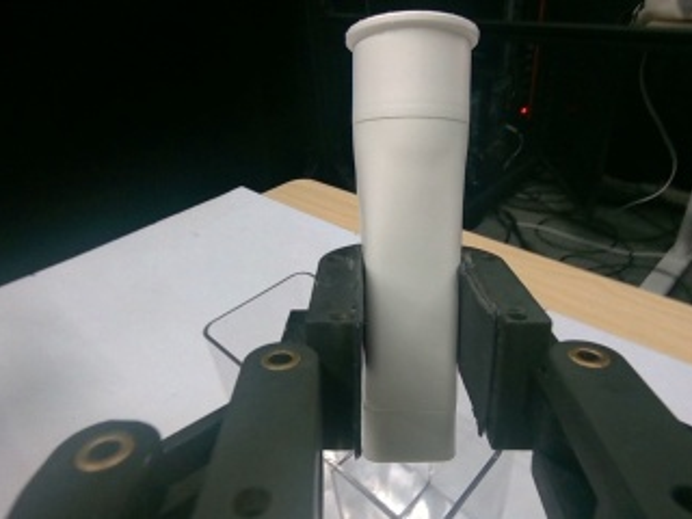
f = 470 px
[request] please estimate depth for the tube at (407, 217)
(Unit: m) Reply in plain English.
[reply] Somewhere near 0.08m.
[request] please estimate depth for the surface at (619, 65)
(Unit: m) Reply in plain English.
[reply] Somewhere near 1.30m.
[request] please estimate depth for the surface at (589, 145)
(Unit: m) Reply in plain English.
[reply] Somewhere near 1.50m.
